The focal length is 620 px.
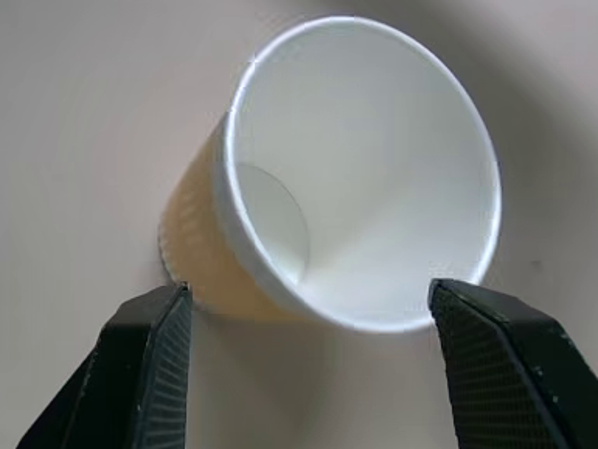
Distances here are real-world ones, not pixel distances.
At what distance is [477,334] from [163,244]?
12.4cm

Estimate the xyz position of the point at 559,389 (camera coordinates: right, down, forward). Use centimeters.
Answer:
(2.9, 1.8, 7.0)

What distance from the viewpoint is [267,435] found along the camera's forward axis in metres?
0.201

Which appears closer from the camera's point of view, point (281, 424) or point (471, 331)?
point (471, 331)

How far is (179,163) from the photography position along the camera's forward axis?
0.206 m

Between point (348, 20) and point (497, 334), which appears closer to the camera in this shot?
point (497, 334)

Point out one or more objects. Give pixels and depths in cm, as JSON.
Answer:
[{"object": "loose cup", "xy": [356, 176], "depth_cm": 19.0}]

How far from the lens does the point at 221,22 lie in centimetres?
22.4

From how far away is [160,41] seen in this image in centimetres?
21.1

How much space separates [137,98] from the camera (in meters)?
0.203

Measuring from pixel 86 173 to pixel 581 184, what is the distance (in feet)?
0.755

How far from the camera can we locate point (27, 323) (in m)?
0.173

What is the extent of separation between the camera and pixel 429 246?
16.5 centimetres

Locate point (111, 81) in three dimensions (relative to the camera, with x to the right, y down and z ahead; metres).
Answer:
(-0.062, -0.047, 0.200)

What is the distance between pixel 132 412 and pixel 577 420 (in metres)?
0.047

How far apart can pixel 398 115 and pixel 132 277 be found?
0.094 meters

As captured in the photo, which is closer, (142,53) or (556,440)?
(556,440)

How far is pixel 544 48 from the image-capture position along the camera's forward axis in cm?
30.8
